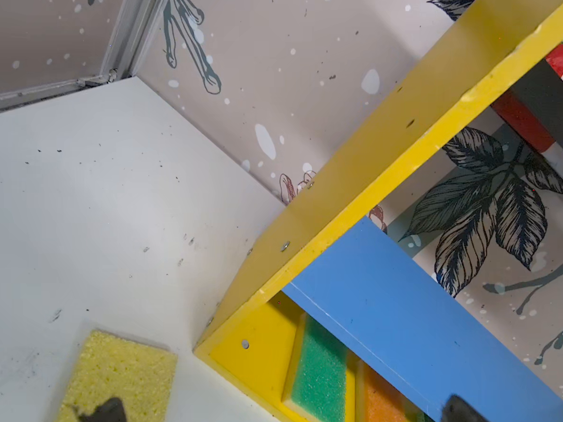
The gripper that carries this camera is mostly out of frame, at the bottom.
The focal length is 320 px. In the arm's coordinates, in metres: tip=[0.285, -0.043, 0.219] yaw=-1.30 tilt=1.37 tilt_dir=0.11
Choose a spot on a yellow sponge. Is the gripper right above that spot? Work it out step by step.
Yellow sponge: at (124, 369)
Where the gripper would land: below the picture
Error right in the picture ≈ -0.007 m
Error up in the picture ≈ 0.088 m
Picture right, in the arm's axes = (cos(yaw), sin(yaw)) = (cos(-1.30), sin(-1.30)) = (0.267, -0.964)
Picture up, in the arm's axes = (-sin(yaw), cos(yaw)) = (0.964, 0.267)
Move = error right * picture right + error up * picture up = -0.007 * (0.267, -0.964) + 0.088 * (0.964, 0.267) = (0.083, 0.030) m
New position = tip + move = (0.285, -0.043) + (0.083, 0.030) = (0.368, -0.013) m
Distance to move = sqrt(0.083^2 + 0.030^2) = 0.088 m
Lined up (within 0.02 m)? 0.088 >= 0.02, so no
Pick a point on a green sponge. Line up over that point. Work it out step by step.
Green sponge: at (317, 371)
Where the gripper would land: below the picture
Error right in the picture ≈ 0.188 m
Error up in the picture ≈ 0.134 m
Picture right, in the arm's axes = (cos(yaw), sin(yaw)) = (cos(-1.30), sin(-1.30)) = (0.267, -0.964)
Picture up, in the arm's axes = (-sin(yaw), cos(yaw)) = (0.964, 0.267)
Move = error right * picture right + error up * picture up = 0.188 * (0.267, -0.964) + 0.134 * (0.964, 0.267) = (0.179, -0.145) m
New position = tip + move = (0.285, -0.043) + (0.179, -0.145) = (0.464, -0.188) m
Distance to move = sqrt(0.179^2 + (-0.145)^2) = 0.230 m
Already lined up (within 0.02 m)? 0.230 >= 0.02, so no
